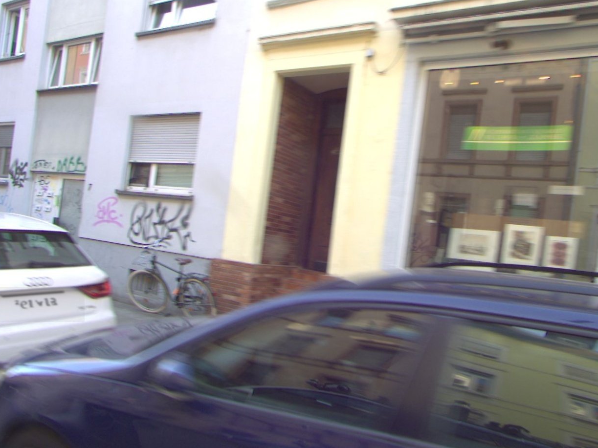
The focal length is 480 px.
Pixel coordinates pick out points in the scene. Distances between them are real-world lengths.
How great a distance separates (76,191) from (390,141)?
6.67 metres

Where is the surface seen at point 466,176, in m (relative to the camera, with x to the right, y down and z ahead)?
(3.57, -0.97, 10.09)

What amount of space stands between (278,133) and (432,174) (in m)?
2.99

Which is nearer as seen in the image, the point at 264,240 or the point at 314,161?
the point at 264,240

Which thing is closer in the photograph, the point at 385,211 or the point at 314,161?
the point at 385,211

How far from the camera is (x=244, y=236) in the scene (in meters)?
6.99

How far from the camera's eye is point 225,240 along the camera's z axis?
7187 mm

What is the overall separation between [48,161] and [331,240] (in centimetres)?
628

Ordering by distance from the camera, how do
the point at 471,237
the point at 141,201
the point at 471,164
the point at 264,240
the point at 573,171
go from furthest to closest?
the point at 471,164, the point at 573,171, the point at 141,201, the point at 264,240, the point at 471,237

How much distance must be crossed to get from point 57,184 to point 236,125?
15.9 feet

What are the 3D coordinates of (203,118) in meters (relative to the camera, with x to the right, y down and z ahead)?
(-1.47, -1.57, 7.72)

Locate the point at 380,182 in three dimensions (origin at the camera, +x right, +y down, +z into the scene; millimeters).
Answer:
(996, -481, 5860)

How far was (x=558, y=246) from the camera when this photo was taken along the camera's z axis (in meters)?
5.04

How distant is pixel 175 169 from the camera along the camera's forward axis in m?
8.25

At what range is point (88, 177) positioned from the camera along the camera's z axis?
9.25 metres

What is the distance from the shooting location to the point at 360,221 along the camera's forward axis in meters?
5.96

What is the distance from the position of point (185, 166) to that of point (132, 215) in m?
1.29

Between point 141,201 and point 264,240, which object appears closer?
point 264,240

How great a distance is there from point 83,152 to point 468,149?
7.10 meters

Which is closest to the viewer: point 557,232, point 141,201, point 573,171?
point 557,232

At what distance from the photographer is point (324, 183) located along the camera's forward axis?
25.5 ft

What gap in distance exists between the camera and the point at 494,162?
10.3 metres

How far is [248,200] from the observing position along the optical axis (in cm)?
702
